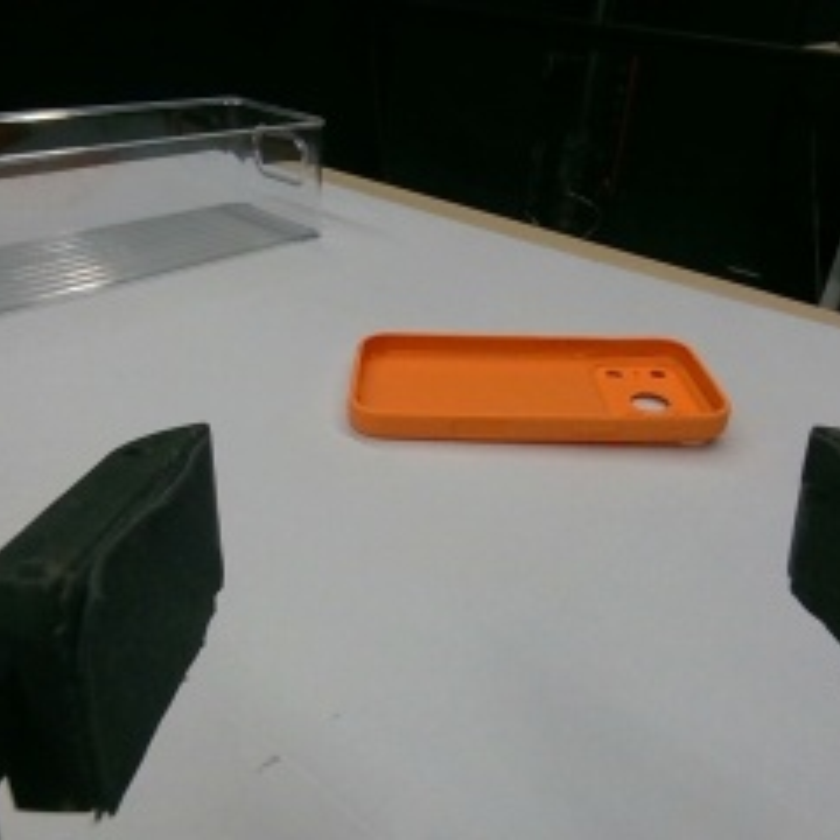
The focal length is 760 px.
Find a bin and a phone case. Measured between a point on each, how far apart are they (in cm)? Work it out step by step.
Bin: at (54, 201), depth ≈ 36.1 cm
Phone case: at (537, 386), depth ≈ 33.5 cm
Offset across the image ≈ 24.4 cm
Depth offset = 36.1 - 33.5 = 2.6 cm
Distance = √(offset across the image² + depth offset²) = √(24.4² + 2.6²) = 24.5 cm
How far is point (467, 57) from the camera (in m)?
1.579
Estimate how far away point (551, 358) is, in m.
0.357
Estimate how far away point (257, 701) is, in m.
0.188
